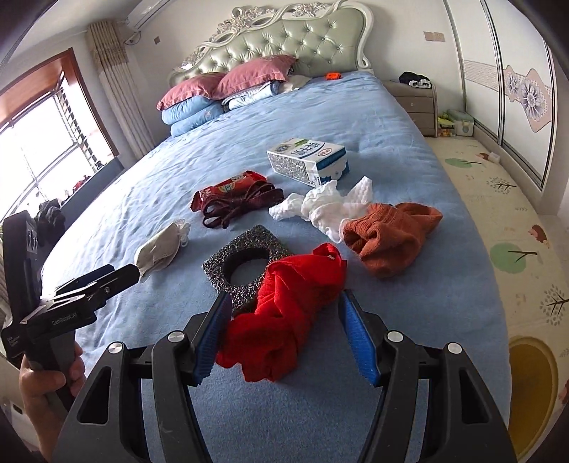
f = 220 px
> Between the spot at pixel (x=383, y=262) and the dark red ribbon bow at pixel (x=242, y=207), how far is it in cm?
Approximately 17.7 cm.
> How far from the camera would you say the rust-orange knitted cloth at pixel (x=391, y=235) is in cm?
Somewhere near 12.2 cm.
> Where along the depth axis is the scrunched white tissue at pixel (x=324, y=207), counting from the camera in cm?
About 17.9 cm from the camera.
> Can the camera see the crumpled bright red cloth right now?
yep
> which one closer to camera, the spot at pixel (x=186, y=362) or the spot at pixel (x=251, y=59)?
The spot at pixel (x=186, y=362) is the nearer one.
